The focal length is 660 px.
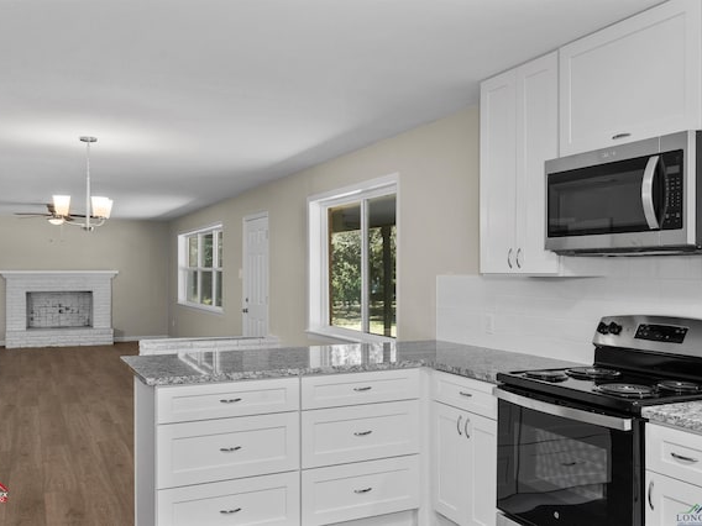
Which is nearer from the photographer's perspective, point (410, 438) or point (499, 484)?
point (499, 484)

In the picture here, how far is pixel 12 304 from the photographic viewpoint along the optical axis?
36.5 ft

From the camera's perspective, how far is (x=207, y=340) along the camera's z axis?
5.50 m

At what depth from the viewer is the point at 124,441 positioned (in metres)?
5.05

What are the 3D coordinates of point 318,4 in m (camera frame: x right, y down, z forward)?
(-0.12, -0.96, 2.44)

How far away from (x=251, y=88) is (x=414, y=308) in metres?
1.85

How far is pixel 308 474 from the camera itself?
2979 mm

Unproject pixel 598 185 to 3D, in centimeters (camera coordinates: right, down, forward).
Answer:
(99, -31, 265)

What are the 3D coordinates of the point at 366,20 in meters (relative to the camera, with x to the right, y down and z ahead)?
(0.06, -0.96, 2.60)

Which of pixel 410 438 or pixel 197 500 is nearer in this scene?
pixel 197 500

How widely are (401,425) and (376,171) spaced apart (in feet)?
7.67

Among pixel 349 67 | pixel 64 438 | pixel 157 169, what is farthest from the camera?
pixel 157 169

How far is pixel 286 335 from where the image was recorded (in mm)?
6710

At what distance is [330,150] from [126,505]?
9.78ft

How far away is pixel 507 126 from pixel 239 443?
1933 millimetres

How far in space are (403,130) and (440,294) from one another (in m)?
1.20

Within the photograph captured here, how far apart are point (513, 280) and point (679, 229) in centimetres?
131

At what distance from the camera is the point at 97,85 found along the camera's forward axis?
3.45 meters

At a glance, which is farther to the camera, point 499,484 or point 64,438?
point 64,438

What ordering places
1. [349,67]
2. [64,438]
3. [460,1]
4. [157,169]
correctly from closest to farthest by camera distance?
[460,1]
[349,67]
[64,438]
[157,169]

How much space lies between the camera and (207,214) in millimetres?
9715

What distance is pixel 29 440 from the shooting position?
5.07m

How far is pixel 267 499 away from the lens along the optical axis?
9.44 ft
